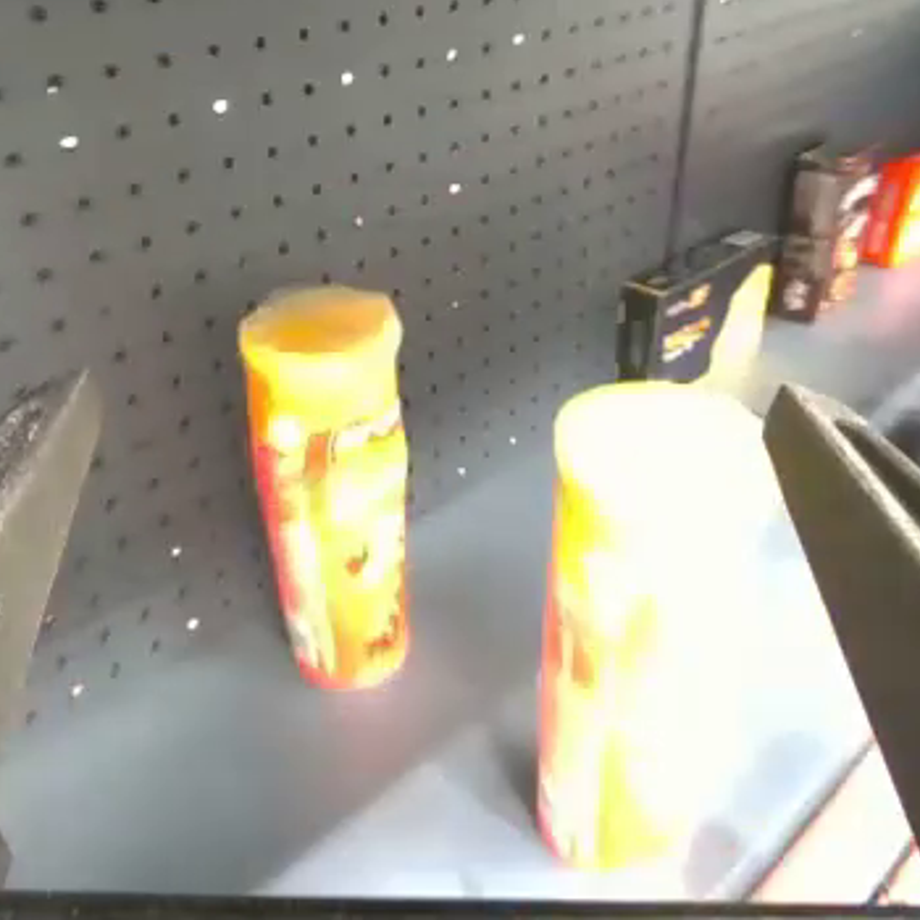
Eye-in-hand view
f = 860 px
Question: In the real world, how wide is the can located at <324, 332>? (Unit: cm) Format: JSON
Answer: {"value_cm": 7}

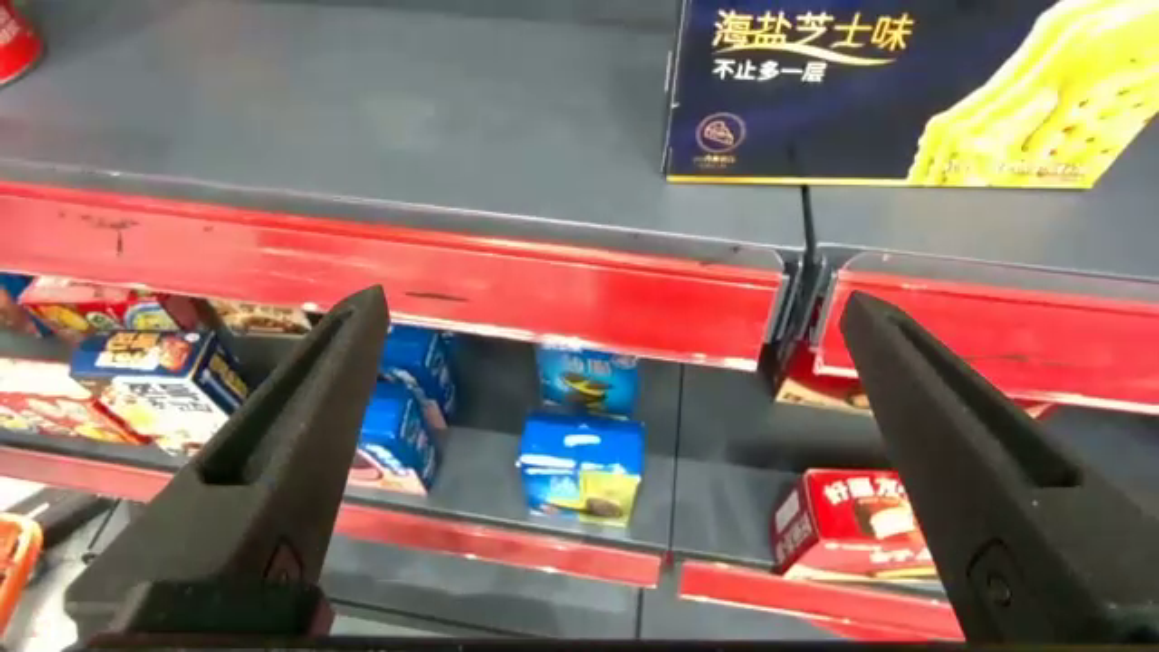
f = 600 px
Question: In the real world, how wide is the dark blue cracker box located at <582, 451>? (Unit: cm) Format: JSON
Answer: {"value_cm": 9}

